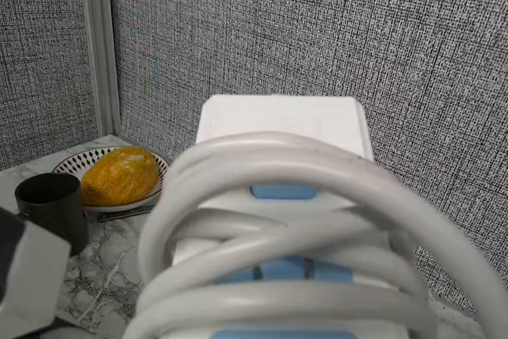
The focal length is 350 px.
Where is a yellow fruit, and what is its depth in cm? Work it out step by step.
Location: (121, 178)
Edges: (114, 150), (123, 203)
Size in pixels = √((123 - 114)² + (203 - 150)²) = 54 px
Actual size ≈ 9.5 cm
Depth = focal length · actual size / size in pixels = 350 · 9.5 / 54 = 61.6 cm
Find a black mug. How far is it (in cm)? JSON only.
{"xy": [61, 218], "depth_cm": 52.5}
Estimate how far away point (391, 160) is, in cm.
54.4
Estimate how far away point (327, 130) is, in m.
0.106
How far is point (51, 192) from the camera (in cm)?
55.9
